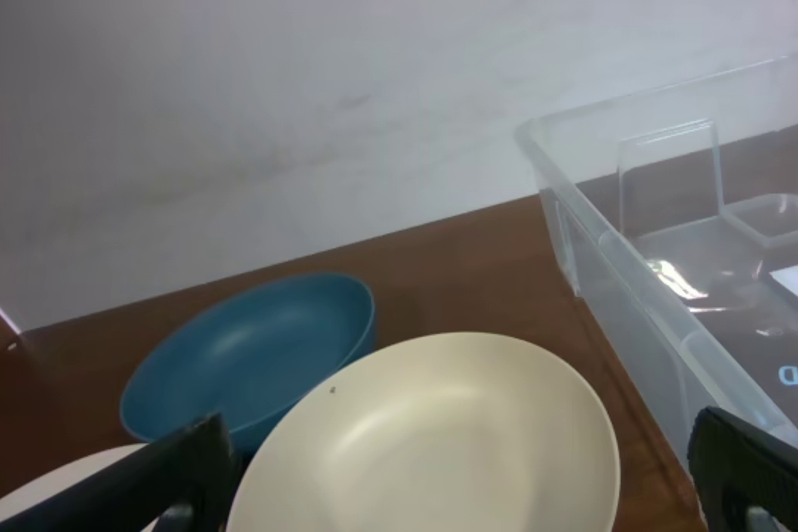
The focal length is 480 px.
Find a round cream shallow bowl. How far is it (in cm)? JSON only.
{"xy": [451, 438], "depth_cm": 31.4}
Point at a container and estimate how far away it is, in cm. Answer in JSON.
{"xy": [739, 182], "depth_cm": 46.7}
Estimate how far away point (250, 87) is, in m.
0.52
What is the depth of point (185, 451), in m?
0.08
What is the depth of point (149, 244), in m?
0.58
